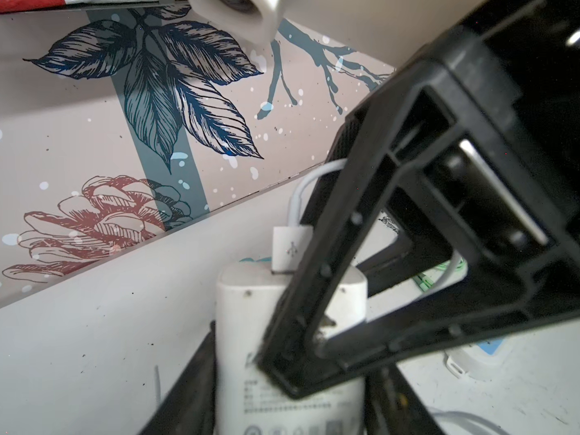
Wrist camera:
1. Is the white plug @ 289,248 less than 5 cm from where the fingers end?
yes
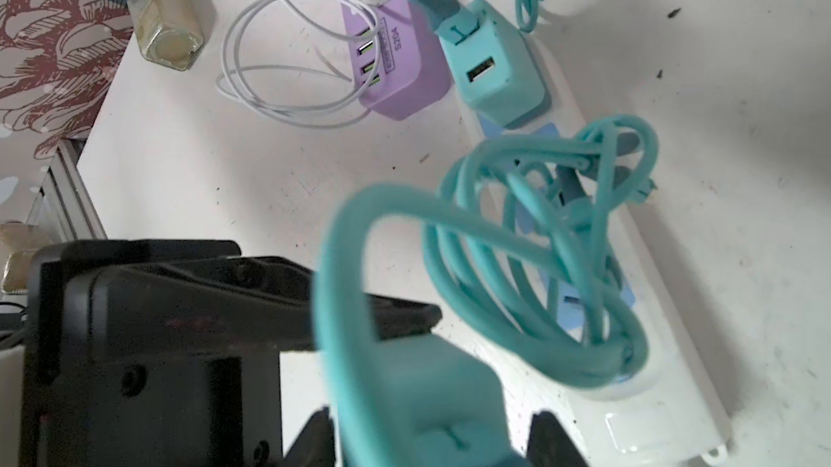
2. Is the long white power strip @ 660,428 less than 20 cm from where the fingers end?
yes
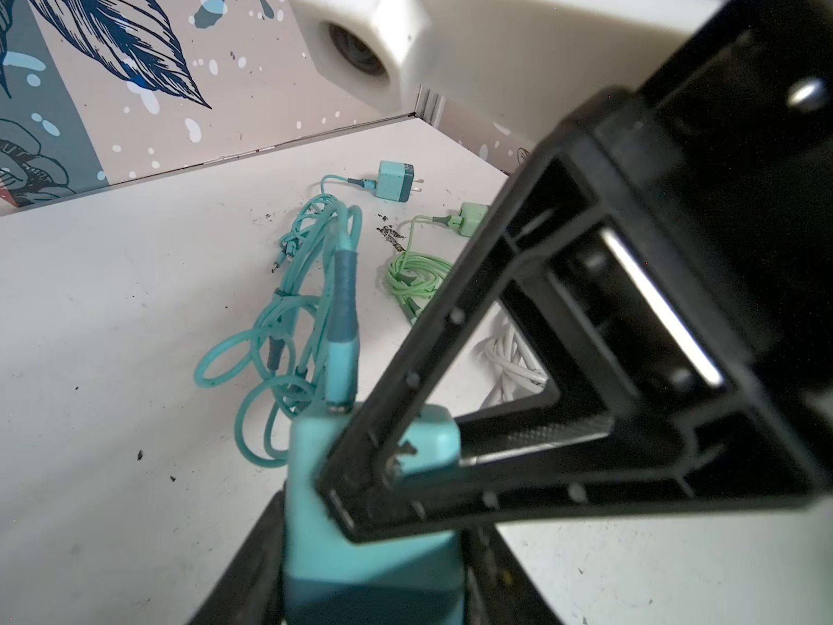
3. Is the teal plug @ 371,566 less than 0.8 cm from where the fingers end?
no
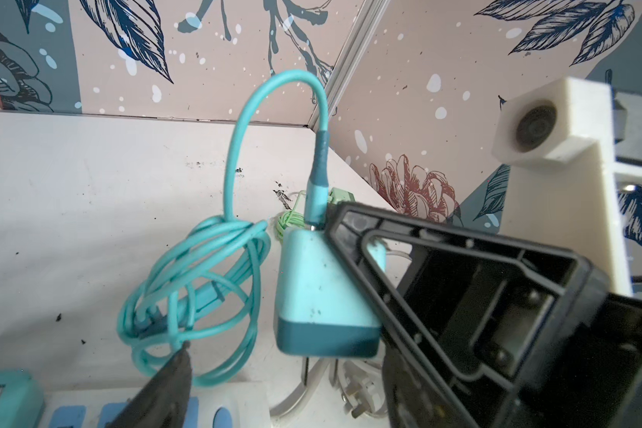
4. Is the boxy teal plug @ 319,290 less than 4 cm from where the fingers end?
yes
